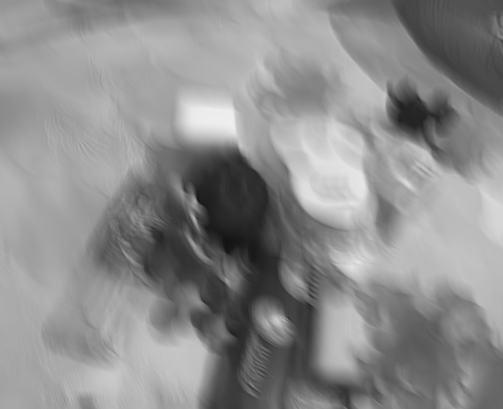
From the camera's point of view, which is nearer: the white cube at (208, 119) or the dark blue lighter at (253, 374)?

The dark blue lighter.

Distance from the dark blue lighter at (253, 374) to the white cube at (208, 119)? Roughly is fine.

10 cm.

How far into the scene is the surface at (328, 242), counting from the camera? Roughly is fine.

14 cm.

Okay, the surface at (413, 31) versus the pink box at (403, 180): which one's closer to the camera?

The pink box at (403, 180).

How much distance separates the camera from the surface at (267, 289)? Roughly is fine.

14 cm.

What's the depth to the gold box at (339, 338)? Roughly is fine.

13 cm.

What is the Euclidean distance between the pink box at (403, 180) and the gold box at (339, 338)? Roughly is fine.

8 cm.

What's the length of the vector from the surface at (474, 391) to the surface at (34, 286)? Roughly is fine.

16 cm.

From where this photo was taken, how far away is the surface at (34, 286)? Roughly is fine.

14 cm.

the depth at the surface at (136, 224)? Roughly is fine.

15 cm.

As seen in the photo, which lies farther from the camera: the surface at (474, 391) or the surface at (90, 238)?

The surface at (90, 238).

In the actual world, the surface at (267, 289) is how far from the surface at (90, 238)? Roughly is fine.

7 cm.

